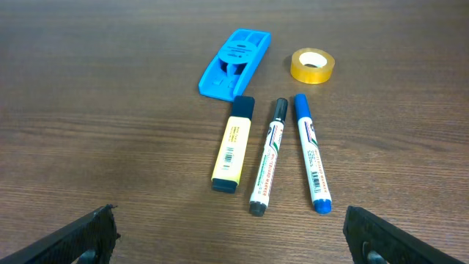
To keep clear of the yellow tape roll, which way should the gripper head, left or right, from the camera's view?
left
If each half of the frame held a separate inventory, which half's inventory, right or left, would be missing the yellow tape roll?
left
